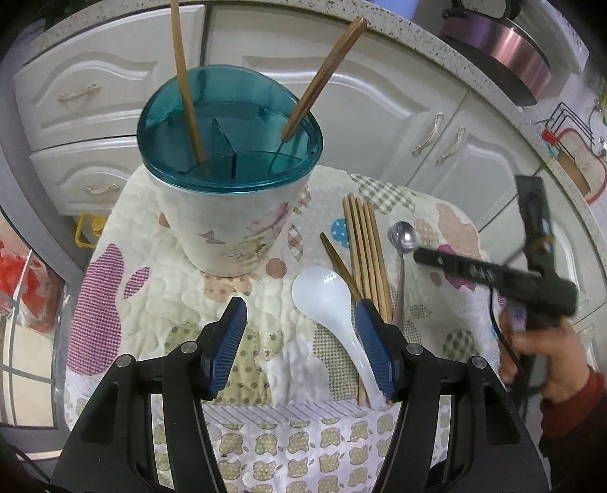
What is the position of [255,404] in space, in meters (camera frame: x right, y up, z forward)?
(-0.034, -0.117, 0.145)

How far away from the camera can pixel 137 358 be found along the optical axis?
0.14 meters

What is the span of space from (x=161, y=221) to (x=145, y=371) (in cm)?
18.5

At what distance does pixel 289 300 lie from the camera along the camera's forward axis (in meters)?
0.20

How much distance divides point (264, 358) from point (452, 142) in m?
0.50

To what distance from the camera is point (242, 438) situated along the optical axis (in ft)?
0.41

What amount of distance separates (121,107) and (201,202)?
1.109ft

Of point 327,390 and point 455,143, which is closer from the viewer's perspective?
point 327,390

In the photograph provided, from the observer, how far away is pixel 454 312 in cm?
24.2

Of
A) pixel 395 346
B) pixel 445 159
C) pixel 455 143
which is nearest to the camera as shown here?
pixel 395 346

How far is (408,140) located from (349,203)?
227 mm

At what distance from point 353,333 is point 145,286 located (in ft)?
0.61

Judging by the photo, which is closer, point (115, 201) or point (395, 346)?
point (395, 346)

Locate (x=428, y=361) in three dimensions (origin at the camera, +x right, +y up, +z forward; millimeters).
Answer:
(46, -41, 67)

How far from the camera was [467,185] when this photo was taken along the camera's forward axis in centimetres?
47.7

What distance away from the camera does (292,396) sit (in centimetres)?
15.5

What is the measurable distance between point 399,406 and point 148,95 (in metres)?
0.50

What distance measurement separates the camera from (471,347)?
0.22 metres

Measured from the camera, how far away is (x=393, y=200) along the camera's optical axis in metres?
0.32

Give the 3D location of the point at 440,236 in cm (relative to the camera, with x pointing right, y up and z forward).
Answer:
(21.7, 1.9, 31.6)

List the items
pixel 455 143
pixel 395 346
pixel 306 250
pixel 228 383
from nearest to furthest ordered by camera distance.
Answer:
pixel 395 346
pixel 228 383
pixel 306 250
pixel 455 143

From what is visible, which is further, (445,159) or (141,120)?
(445,159)

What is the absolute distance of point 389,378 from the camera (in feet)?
0.22
